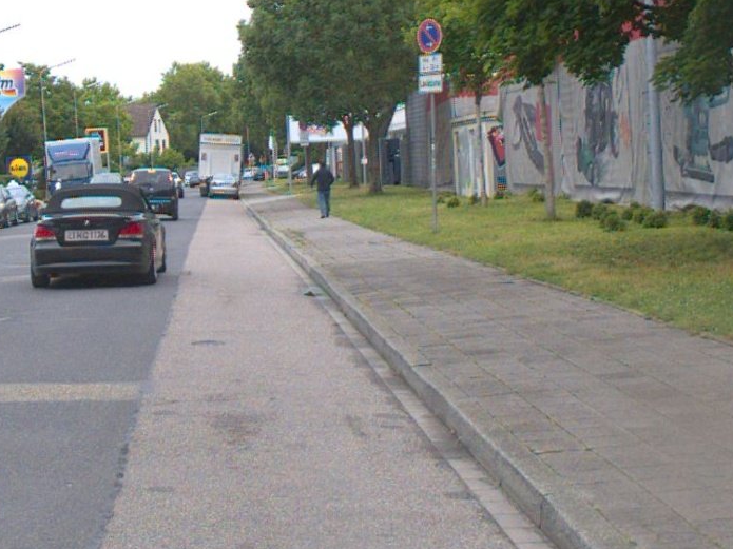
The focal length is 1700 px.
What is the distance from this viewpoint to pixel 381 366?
1375 cm

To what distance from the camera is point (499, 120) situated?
52.3 m

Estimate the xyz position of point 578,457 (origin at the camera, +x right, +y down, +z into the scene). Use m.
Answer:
(1.02, 0.84, 8.43)

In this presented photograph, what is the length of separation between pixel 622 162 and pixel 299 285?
51.4 feet

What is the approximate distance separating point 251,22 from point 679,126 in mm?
33054

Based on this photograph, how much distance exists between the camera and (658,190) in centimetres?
3119

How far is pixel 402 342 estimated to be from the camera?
14030 millimetres

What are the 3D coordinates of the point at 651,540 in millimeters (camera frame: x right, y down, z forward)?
(1069, 954, 6658)

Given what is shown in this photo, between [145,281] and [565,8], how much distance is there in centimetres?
662

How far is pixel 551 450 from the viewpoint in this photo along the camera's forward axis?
8.66 m

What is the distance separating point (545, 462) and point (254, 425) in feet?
8.26

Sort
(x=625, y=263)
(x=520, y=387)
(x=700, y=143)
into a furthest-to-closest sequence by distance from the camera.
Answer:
(x=700, y=143), (x=625, y=263), (x=520, y=387)

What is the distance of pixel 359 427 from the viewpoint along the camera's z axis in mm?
10447

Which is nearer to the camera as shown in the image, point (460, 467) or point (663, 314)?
point (460, 467)

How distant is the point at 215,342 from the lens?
15.2m

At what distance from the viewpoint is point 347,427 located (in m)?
10.4

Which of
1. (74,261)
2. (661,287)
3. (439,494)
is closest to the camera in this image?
(439,494)

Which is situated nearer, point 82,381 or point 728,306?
point 82,381

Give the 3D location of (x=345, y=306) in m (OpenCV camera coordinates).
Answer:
(-0.24, 0.34, 19.34)

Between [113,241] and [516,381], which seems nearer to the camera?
[516,381]

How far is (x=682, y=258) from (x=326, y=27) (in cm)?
4306

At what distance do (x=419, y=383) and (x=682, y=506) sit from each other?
5.36 m

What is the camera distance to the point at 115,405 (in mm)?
11028
